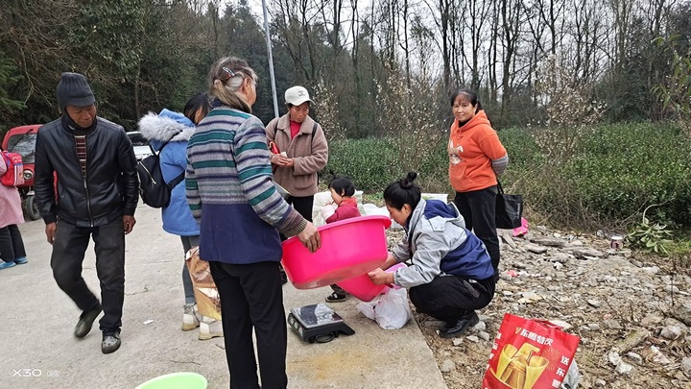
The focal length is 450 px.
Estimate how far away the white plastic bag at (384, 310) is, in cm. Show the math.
Endpoints: (357, 308), (411, 308)
Real size: about 37.6 cm
Size in the image = 411 - 357 = 54 px
Distance from the camera = focal length * real size / size in the image = 450 * 37.6 / 54 = 313.3 cm
